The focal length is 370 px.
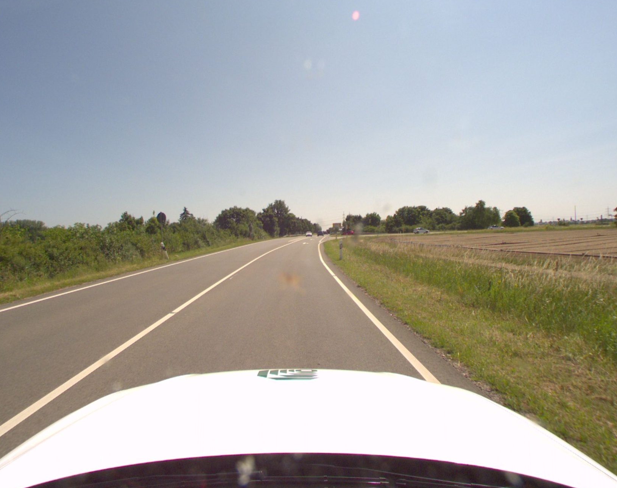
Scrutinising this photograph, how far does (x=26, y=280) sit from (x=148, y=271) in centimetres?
421

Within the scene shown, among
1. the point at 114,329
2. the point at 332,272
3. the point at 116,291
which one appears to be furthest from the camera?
the point at 332,272

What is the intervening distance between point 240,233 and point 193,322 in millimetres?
59668

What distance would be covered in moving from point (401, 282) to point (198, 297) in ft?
19.2

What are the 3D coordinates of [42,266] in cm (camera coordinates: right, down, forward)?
(-993, 82, 1297)

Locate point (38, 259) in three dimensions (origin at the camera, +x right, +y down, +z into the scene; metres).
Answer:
(-10.12, 0.56, 13.03)

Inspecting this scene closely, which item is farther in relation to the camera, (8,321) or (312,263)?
(312,263)

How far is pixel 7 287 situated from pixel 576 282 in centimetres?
1363

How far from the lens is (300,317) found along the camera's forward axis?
6616 millimetres

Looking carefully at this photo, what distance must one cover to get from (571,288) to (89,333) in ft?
25.3

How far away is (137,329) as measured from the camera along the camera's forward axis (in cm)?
569

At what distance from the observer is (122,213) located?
42.9 m

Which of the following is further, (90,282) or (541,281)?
(90,282)

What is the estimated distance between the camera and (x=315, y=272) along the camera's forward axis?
45.7 feet

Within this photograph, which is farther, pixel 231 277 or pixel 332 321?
pixel 231 277

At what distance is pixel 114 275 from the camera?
13045mm

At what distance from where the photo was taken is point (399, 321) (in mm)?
6529

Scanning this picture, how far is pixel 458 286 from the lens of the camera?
8829mm

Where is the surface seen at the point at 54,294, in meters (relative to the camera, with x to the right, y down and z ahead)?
(-6.48, 1.26, 8.93)

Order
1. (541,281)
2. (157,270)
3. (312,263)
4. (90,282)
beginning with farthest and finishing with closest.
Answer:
(312,263) → (157,270) → (90,282) → (541,281)

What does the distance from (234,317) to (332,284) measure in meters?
4.64

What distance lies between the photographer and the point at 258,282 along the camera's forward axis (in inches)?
442

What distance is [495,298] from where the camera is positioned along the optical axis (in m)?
7.55
